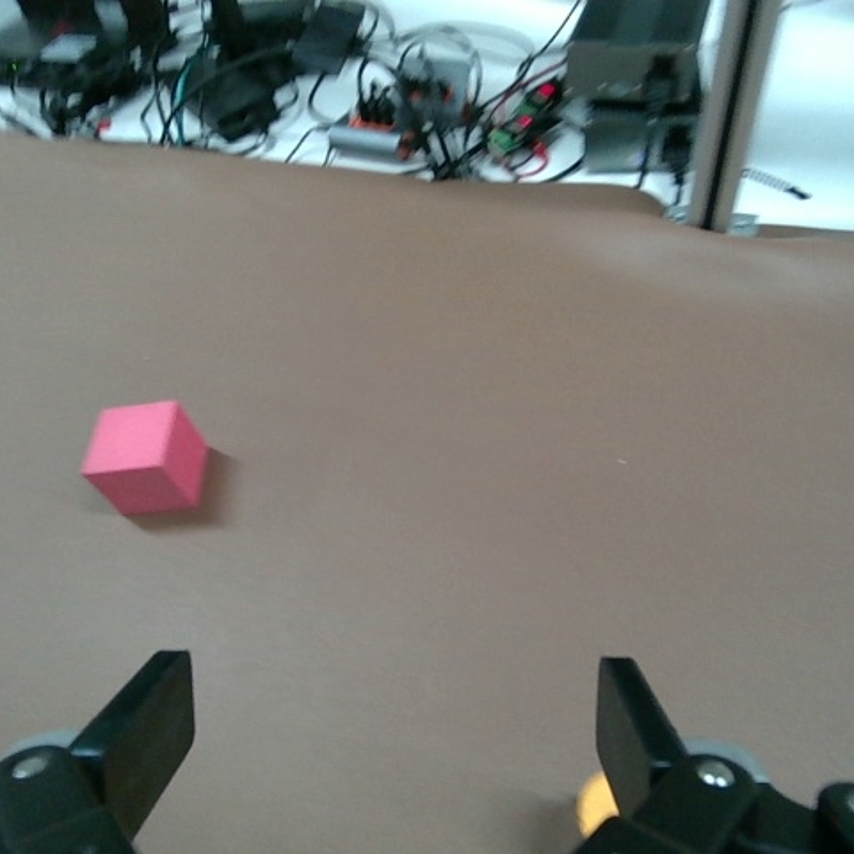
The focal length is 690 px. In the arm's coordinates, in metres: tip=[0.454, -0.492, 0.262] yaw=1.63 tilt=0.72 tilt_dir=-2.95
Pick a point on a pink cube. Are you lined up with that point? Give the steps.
Pink cube: at (146, 454)
Going straight down, the gripper lands at: (484, 824)
Offset right in the image ≈ -0.219 m
Offset up in the image ≈ 0.226 m
Image right, in the arm's axes = (cos(yaw), sin(yaw)) = (cos(1.63), sin(1.63)) = (-0.059, 0.998)
Image up, in the arm's axes = (-sin(yaw), cos(yaw)) = (-0.998, -0.059)
Move = offset right · image right + offset up · image up = -0.219 · (-0.059, 0.998) + 0.226 · (-0.998, -0.059) = (-0.213, -0.232) m
Target = tip + move = (0.454, -0.492) + (-0.213, -0.232) = (0.241, -0.724) m
Length of the move = √((-0.213)² + (-0.232)²) = 0.315 m
Lined up (within 0.02 m)? 0.315 ≥ 0.02, so no
